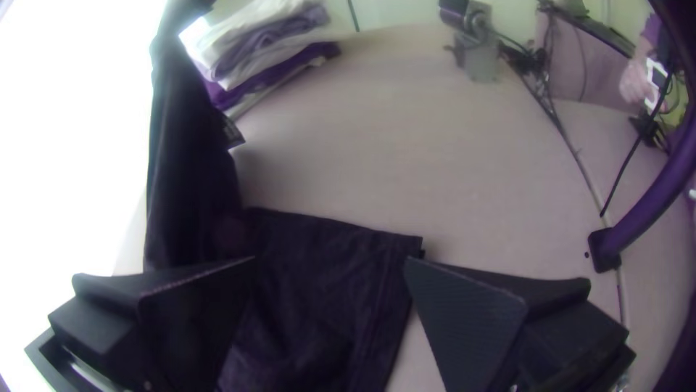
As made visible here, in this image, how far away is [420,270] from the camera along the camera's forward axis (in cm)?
9.4

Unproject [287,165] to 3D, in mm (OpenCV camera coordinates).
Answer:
(-57, -47, 326)

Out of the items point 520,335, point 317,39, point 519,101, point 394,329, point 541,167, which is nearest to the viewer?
point 520,335

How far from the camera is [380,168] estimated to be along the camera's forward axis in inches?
10.98

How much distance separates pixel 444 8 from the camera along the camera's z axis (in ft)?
0.89

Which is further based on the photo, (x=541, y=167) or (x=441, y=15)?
(x=441, y=15)

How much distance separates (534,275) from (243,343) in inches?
11.17

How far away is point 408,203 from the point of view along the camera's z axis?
0.24 m

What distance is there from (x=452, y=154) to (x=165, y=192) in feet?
0.99

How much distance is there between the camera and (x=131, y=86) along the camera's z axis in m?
0.49

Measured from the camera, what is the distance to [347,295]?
212 mm

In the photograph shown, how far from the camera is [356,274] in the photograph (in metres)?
0.22

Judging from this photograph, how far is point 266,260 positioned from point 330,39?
42.2 cm

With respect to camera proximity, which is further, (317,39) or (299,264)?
(317,39)

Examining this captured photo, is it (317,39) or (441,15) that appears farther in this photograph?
(317,39)

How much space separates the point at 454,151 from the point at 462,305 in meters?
0.24

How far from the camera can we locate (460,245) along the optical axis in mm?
206

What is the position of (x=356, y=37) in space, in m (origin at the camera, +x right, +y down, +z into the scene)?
(0.063, -0.399, 0.517)

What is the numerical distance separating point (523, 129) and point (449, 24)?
20.1cm

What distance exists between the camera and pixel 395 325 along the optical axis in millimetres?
184

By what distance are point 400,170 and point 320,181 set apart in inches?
3.70

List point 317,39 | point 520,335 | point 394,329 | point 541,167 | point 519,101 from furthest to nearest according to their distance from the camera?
1. point 317,39
2. point 519,101
3. point 541,167
4. point 394,329
5. point 520,335

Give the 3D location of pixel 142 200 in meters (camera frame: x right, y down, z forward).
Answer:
(-0.395, 0.000, 0.418)
